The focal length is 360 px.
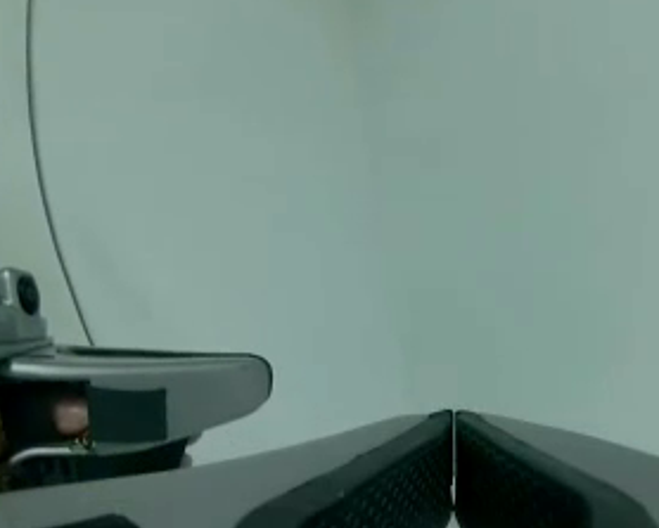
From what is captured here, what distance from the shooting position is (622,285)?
1.809 ft

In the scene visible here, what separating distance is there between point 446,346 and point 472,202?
0.387m

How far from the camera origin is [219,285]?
0.684 metres

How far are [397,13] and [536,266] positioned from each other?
778 millimetres

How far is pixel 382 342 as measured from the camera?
0.966 metres

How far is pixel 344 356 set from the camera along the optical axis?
0.873 meters

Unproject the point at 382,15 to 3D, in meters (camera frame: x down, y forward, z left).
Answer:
(-0.700, 0.884, -0.108)

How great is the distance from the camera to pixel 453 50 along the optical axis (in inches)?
29.43

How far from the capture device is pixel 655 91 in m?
0.441

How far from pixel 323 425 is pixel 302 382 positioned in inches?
4.77

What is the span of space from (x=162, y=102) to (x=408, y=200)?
23.42 inches

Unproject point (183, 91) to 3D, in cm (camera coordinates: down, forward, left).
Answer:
(-30.7, 64.3, 28.3)

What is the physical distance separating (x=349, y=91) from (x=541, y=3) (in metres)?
0.539

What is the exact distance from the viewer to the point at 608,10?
471 millimetres

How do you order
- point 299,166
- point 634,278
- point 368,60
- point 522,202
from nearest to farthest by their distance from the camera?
1. point 634,278
2. point 522,202
3. point 299,166
4. point 368,60

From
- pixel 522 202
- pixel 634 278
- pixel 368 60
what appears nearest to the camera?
pixel 634 278

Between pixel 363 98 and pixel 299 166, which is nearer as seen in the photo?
pixel 299 166

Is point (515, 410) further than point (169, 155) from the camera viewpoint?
Yes

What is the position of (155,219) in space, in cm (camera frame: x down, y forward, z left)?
(-7.1, 61.3, 29.3)

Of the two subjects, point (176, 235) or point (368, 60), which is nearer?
point (176, 235)

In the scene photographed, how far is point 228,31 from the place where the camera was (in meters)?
0.694

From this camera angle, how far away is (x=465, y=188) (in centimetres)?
78.3

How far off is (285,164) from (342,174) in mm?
168
